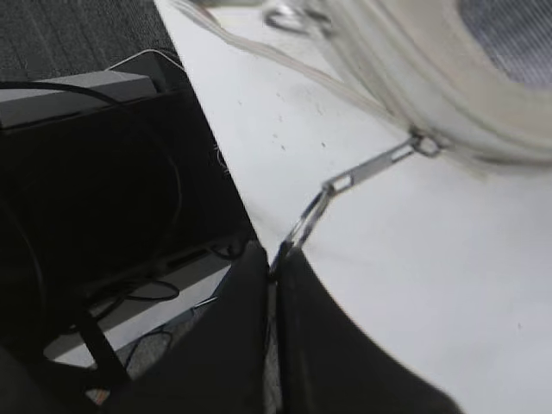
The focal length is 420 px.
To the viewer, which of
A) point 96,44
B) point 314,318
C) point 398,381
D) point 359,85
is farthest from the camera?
point 96,44

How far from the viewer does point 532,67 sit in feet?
0.712

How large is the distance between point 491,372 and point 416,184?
120 mm

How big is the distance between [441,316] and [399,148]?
102 millimetres

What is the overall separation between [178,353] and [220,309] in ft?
0.051

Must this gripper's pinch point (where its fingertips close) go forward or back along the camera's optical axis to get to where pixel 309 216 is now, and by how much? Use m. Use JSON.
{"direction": "forward", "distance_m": 0.134}

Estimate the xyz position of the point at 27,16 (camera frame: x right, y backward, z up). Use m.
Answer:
(-0.747, -1.269, 0.520)

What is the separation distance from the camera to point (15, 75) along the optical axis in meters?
1.315

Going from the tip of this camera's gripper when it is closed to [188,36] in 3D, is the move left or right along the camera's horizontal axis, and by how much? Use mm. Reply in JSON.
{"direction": "left", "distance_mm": 52}

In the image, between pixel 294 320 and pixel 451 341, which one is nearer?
pixel 294 320

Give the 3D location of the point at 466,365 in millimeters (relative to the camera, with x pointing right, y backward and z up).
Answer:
(111, -252, -103)

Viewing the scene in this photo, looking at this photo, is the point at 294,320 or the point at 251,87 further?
the point at 251,87

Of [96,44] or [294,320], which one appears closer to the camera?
[294,320]

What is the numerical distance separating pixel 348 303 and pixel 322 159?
9.0 cm

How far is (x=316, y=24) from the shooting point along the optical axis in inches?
9.28

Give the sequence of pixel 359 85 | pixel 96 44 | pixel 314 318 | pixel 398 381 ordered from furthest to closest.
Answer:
pixel 96 44 → pixel 359 85 → pixel 314 318 → pixel 398 381

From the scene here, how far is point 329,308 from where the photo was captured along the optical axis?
85mm

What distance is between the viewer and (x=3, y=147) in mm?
437

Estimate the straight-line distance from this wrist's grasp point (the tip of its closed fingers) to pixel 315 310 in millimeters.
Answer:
38

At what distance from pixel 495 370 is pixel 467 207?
0.323 ft

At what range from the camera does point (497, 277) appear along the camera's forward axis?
0.794 ft

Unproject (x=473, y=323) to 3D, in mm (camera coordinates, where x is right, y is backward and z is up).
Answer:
(114, -248, -77)

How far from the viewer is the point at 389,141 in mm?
240

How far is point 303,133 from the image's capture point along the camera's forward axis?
0.248 meters

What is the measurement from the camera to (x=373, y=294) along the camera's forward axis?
25.6 centimetres

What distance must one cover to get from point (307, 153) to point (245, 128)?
0.040 m

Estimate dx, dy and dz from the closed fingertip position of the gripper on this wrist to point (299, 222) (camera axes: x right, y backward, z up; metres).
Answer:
(0.014, -0.135, 0.007)
